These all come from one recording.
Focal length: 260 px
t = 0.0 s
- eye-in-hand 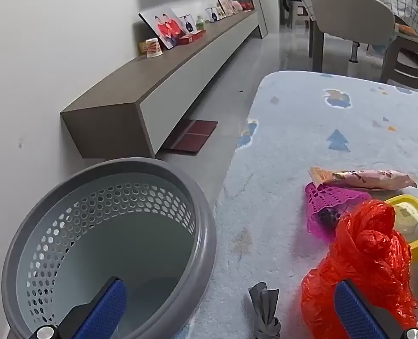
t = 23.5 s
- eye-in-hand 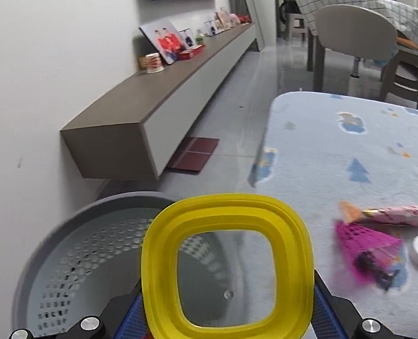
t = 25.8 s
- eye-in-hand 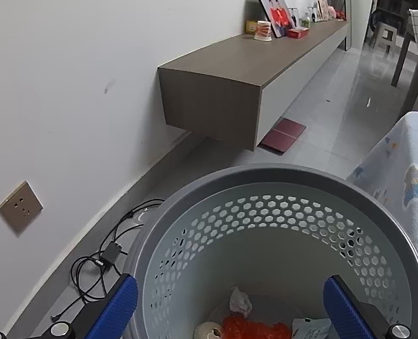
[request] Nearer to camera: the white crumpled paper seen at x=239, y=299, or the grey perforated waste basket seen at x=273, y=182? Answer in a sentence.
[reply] The grey perforated waste basket is closer.
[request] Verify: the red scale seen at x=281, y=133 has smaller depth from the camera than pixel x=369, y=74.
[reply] yes
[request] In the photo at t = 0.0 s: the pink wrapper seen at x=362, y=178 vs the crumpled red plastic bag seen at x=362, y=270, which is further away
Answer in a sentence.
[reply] I think the pink wrapper.
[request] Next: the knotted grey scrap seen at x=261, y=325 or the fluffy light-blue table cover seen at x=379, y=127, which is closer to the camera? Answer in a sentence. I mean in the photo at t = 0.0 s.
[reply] The knotted grey scrap is nearer.
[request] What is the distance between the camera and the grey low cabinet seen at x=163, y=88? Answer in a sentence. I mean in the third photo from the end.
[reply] That's 81.8 cm.
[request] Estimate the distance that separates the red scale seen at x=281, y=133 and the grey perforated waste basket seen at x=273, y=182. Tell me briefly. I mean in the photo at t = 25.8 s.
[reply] About 87.7 cm.
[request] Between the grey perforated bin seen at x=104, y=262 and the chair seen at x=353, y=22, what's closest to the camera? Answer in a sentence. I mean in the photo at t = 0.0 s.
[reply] It's the grey perforated bin.
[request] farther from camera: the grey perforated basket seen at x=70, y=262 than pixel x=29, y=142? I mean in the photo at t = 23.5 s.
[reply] no
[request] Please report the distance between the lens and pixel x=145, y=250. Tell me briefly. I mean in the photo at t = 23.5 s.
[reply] Around 9.8 cm.
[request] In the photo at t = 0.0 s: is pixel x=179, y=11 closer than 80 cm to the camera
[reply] no
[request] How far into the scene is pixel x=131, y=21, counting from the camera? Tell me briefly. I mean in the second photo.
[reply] 103.9 cm or so.
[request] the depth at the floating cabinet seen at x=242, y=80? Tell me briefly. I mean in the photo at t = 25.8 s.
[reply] Depth: 62.0 cm.
